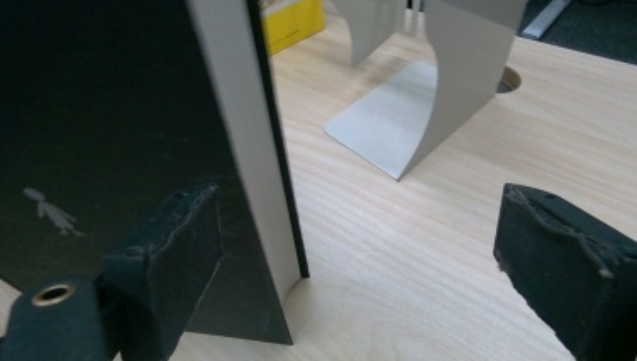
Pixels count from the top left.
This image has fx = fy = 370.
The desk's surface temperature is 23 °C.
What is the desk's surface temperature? 23 °C
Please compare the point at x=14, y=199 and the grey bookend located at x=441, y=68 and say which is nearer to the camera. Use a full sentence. In the depth comparison of the point at x=14, y=199 and the grey bookend located at x=441, y=68, the closer one is the point at x=14, y=199.
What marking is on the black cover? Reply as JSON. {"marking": "small grey human-like figure"}
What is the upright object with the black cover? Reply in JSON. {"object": "hardcover book"}
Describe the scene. A dark hardcover book stands upright on a pale wooden desk, between two dark gripper fingers. Behind it are grey bookends and part of a yellow object. A round hole in the desk and some dark flooring are visible further back.
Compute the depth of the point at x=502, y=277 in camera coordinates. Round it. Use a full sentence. The distance between the camera and the point at x=502, y=277 comes out to 8 inches.
